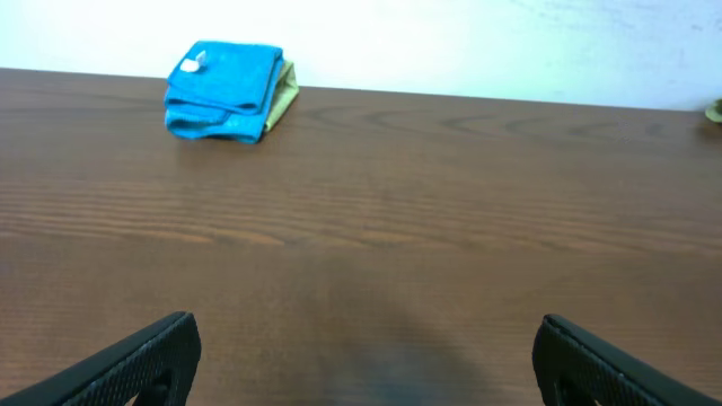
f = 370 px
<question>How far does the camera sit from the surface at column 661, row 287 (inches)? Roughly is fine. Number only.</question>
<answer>13</answer>
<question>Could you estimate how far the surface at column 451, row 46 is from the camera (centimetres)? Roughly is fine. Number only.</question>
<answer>58</answer>
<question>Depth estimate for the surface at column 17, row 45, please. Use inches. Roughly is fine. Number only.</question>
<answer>22</answer>
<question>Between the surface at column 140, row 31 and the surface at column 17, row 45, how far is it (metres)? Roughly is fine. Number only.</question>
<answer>0.20</answer>
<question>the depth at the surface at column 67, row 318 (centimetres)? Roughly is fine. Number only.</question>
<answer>26</answer>
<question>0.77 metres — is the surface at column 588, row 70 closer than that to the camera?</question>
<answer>Yes</answer>
